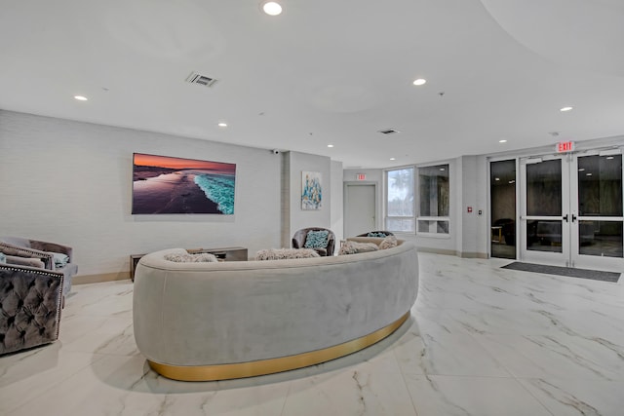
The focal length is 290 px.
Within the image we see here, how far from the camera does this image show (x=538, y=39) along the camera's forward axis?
221 cm

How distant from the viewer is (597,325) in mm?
3113

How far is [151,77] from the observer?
124 inches

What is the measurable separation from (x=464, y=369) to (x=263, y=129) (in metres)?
4.36

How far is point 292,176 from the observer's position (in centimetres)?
694

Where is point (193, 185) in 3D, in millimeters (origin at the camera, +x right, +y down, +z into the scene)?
(-2293, -434, 5691)

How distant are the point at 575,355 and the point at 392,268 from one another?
165cm

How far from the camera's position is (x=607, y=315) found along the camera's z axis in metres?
3.43

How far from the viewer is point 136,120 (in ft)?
15.1

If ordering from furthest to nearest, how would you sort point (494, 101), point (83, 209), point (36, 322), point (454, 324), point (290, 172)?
point (290, 172) → point (83, 209) → point (494, 101) → point (454, 324) → point (36, 322)

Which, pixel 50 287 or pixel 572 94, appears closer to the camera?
pixel 50 287

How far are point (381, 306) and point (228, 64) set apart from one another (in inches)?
106

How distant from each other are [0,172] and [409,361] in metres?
5.77

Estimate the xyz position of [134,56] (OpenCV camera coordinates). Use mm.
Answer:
(-1660, -1410, 2744)

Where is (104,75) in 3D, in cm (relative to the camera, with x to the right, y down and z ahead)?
(-220, -141, 312)

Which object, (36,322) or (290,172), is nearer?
(36,322)

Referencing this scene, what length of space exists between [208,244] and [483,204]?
6622 mm

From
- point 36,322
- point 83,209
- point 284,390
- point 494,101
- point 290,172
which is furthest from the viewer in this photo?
point 290,172

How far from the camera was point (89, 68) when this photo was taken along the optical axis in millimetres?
2984

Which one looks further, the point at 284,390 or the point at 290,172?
the point at 290,172

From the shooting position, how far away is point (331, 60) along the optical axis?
280 cm

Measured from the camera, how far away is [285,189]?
700cm

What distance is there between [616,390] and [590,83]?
10.1 feet
